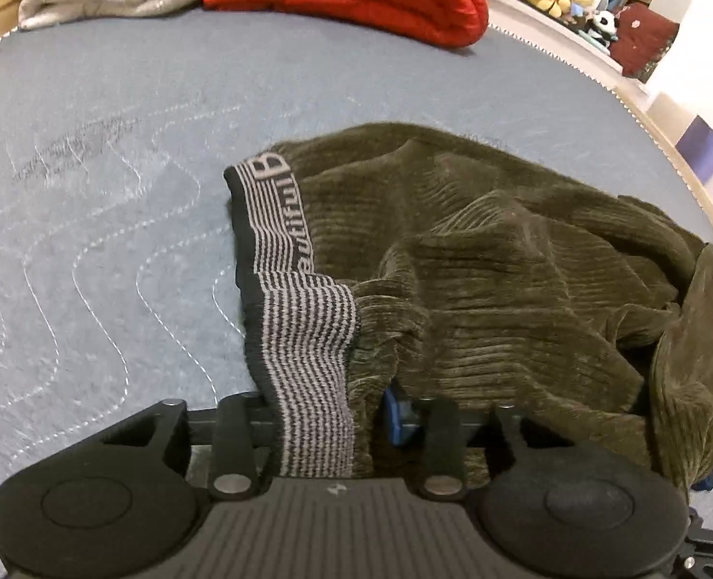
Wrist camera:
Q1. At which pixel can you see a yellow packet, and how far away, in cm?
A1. yellow packet not found

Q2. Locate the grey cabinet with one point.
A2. not in this picture

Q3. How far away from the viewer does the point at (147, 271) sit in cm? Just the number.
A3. 21.1

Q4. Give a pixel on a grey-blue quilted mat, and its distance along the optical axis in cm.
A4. (109, 163), 25.3cm

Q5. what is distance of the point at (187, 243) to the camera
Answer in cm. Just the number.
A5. 23.0

